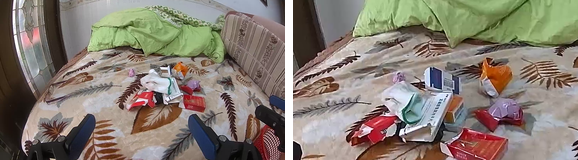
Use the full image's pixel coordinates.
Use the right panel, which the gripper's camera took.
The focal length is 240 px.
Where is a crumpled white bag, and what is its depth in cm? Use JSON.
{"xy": [404, 99], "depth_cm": 34.1}
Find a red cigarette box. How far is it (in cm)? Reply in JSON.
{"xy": [479, 148], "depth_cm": 34.2}
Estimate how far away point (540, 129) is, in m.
0.396
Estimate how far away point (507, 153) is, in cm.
35.6
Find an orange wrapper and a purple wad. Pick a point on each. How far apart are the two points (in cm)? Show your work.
Orange wrapper: pixel (494, 74), depth ≈ 46.9 cm
Purple wad: pixel (506, 110), depth ≈ 40.0 cm
Offset in the image plane ≈ 6.9 cm
Depth offset = 46.9 − 40.0 = 6.9 cm
Straight-line distance = √(offset in the image plane² + depth offset²) = √(6.9² + 6.9²) = 9.8 cm
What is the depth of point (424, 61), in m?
0.634
